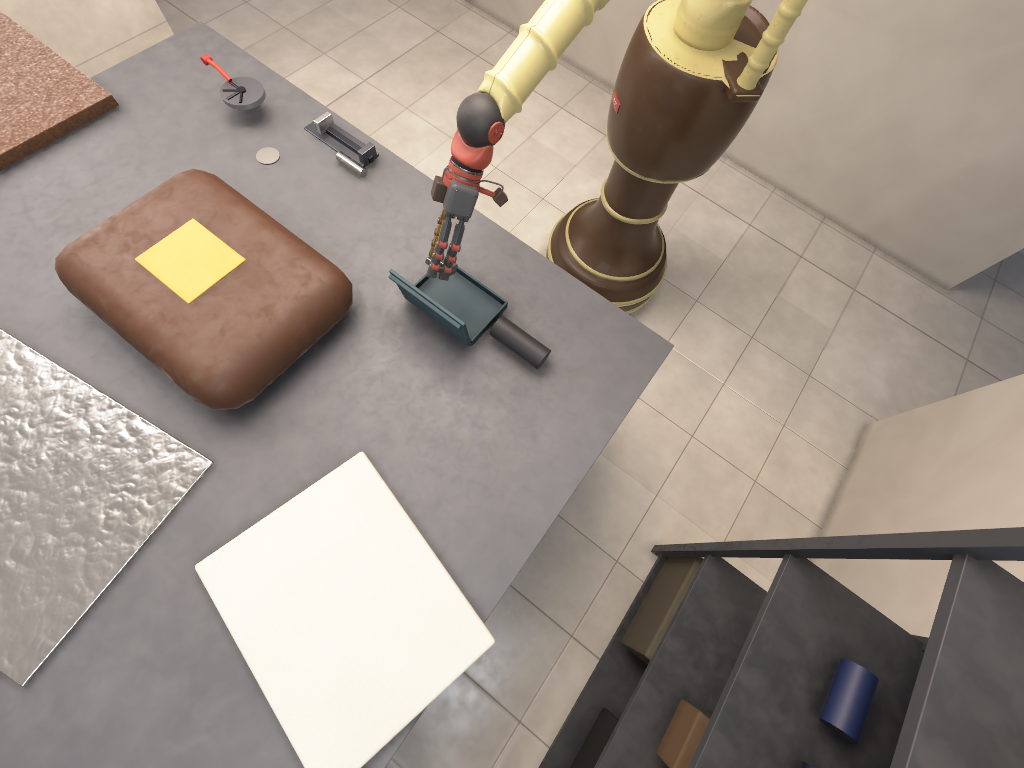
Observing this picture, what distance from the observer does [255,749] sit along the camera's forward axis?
2.434ft

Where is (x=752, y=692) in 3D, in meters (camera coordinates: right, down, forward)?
(0.463, 0.594, 0.848)

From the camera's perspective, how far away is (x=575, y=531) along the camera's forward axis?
163.8 cm

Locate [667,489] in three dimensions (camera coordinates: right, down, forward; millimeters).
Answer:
(612, 415, 1731)

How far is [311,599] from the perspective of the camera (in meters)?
0.817

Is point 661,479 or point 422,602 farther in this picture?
point 661,479

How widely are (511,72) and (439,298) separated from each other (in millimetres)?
508

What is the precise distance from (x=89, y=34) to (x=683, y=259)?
2708 mm

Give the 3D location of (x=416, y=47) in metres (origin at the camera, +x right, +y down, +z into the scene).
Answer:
(-0.545, -1.919, 2.509)

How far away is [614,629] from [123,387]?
1573mm

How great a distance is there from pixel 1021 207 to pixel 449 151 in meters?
2.534

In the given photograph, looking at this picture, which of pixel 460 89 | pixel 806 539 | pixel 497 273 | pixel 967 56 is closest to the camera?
pixel 806 539

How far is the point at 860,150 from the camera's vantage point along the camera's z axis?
2044mm

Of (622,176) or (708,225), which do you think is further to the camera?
(708,225)

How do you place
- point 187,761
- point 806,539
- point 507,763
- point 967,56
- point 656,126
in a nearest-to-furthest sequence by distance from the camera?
point 187,761
point 806,539
point 656,126
point 507,763
point 967,56

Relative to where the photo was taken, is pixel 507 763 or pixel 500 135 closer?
pixel 500 135

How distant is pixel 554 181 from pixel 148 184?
1.690 m

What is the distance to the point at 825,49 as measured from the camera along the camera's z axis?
6.108ft

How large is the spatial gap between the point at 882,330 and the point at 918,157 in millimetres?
761

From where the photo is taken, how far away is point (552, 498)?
3.091 feet

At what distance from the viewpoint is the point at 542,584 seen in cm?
156.1

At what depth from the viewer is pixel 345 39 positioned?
8.116 feet

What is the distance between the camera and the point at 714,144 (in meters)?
1.253
